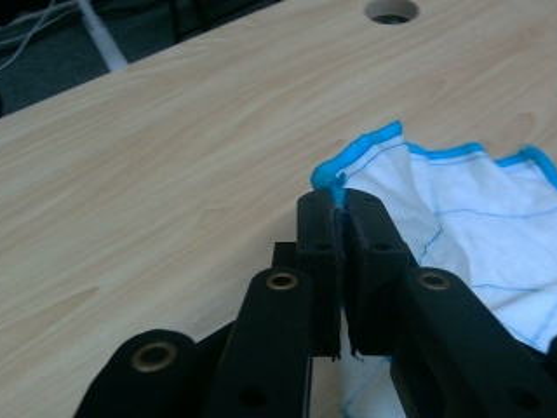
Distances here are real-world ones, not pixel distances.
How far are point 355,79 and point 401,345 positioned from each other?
25.7cm

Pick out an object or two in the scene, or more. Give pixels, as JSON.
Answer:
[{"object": "hem", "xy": [354, 152]}]

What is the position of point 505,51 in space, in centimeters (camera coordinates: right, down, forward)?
(18.3, -12.7, 29.2)

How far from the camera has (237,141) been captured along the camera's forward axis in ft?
0.884

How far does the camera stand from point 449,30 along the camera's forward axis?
316mm

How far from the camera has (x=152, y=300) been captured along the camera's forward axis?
0.208 metres

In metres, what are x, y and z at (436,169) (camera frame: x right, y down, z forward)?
(0.097, -0.024, 0.227)

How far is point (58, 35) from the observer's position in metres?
1.586

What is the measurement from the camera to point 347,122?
26.7 cm

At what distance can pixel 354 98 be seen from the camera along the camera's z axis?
11.06 inches

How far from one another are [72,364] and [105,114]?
0.635 ft

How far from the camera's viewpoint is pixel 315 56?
317 mm

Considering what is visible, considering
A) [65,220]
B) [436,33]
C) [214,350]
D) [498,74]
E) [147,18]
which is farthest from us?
[147,18]

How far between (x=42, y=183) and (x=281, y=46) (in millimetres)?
217

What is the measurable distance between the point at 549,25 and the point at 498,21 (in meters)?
0.040

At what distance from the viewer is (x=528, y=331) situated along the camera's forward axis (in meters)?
0.170

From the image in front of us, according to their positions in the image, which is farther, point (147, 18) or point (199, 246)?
point (147, 18)

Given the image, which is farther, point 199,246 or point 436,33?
point 436,33
